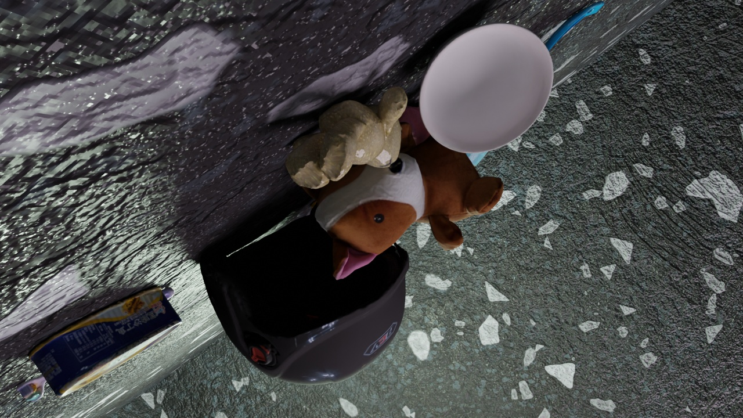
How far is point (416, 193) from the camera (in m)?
0.47
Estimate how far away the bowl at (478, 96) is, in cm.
47.8
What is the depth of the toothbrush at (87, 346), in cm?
60.7
